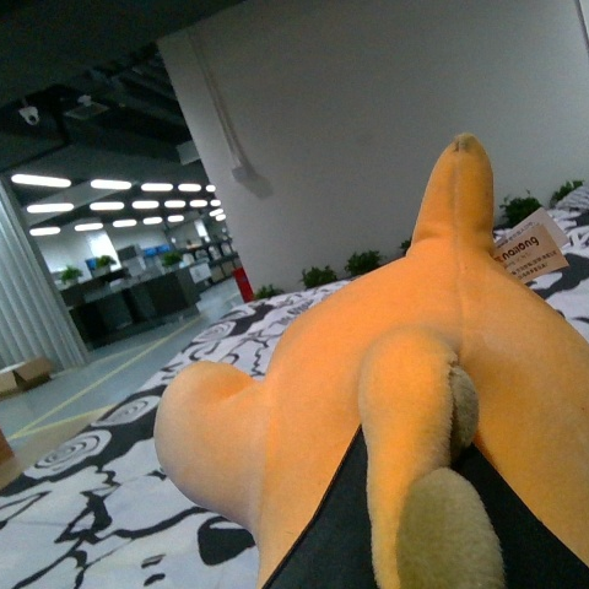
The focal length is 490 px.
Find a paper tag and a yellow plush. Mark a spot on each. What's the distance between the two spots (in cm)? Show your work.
Paper tag: pixel (530, 254), depth: about 18.9 cm
Yellow plush: pixel (438, 355), depth: about 8.1 cm
Offset across the image: about 5.9 cm
Depth offset = 18.9 - 8.1 = 10.8 cm
Total distance = sqrt(offset across the image^2 + depth offset^2) = sqrt(5.9^2 + 10.8^2) = 12.3 cm
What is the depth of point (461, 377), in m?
0.078
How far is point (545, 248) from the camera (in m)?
0.185
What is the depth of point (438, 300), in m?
0.138
